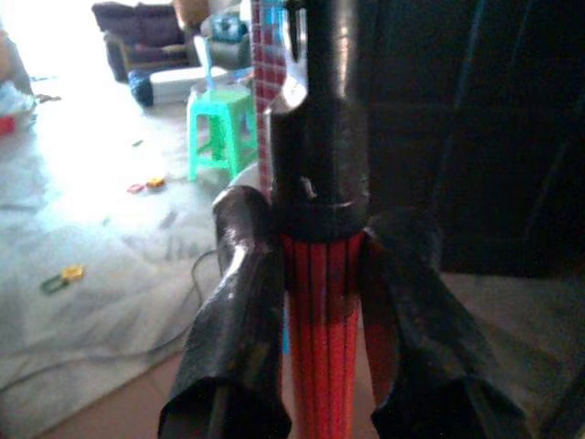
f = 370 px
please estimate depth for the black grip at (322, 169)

Depth: 7.6 cm.

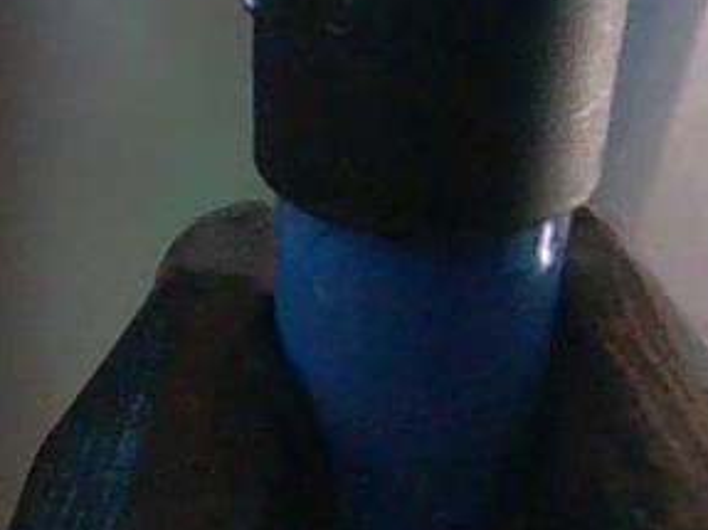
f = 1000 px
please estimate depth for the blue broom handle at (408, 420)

Depth: 7.0 cm.

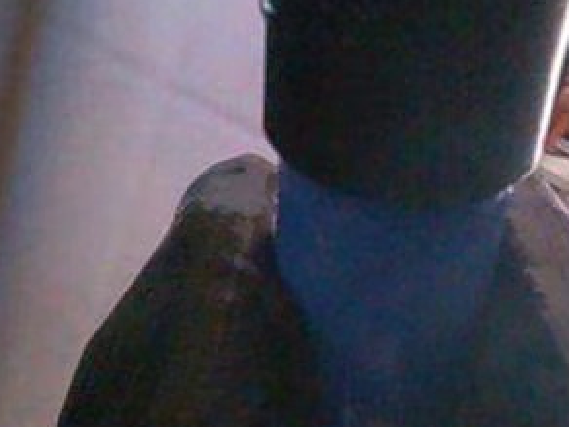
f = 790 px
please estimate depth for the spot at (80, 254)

Depth: 72.2 cm.

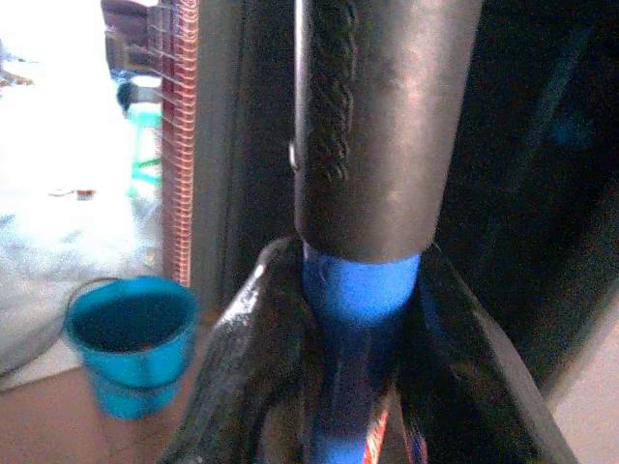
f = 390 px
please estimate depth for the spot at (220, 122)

Depth: 88.0 cm.

